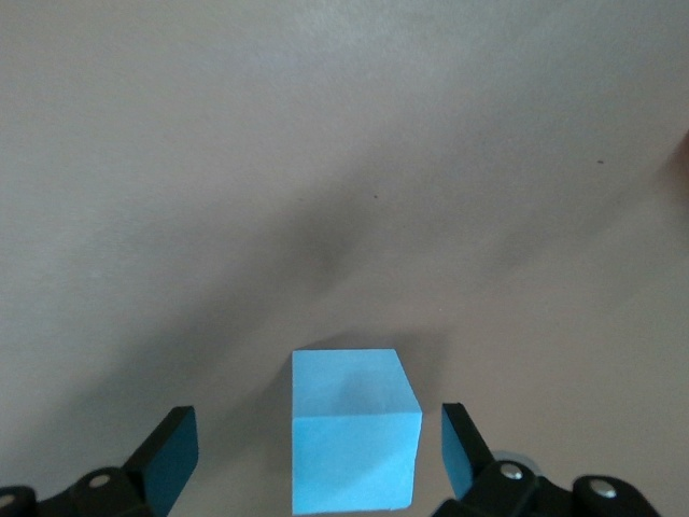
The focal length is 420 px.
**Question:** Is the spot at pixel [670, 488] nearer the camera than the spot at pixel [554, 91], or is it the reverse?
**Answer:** spot at pixel [554, 91]

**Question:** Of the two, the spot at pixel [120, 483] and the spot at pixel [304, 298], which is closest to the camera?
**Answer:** spot at pixel [120, 483]

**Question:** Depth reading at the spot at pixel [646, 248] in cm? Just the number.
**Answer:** 24.8

